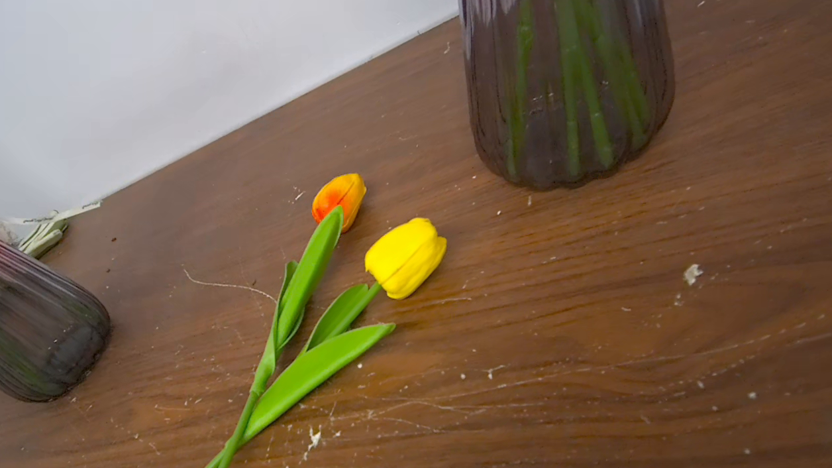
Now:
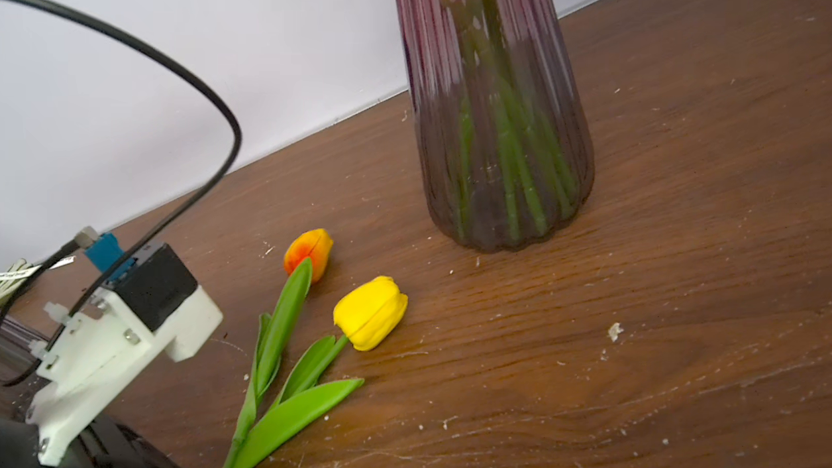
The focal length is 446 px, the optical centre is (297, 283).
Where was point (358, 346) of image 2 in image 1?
[391, 293]
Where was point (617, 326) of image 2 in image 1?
[695, 268]
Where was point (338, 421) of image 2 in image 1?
[372, 369]
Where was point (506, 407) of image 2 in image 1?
[561, 356]
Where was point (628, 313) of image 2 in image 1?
[709, 254]
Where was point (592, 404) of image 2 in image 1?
[663, 354]
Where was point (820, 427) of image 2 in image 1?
out of view
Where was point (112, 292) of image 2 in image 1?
moved
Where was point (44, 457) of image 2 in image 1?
moved
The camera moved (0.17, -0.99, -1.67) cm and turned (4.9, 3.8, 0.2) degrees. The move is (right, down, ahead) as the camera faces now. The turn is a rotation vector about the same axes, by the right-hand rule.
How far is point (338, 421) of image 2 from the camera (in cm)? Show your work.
Same point in image 1: (372, 369)
Lens distortion: small, but non-square pixels can throw off triangulation
Estimated depth: about 26.4 cm
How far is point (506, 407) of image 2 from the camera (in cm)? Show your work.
Same point in image 1: (561, 356)
Lens distortion: small
Without the rotation = (561, 356) rotated by (-4.9, -3.8, -0.2) degrees = (527, 392)
Disparity in x = 527 - 506 = 21 px
Pixels from centre = 527 - 297 = 230 px
Depth = (focal length * move right - pixels from centre * move ahead) / disparity = (446 * 0.17 - 230 * (-1.67)) / 21 = (75.82 - (-384.1)) / 21 = 459.92 / 21 = 21.9 cm
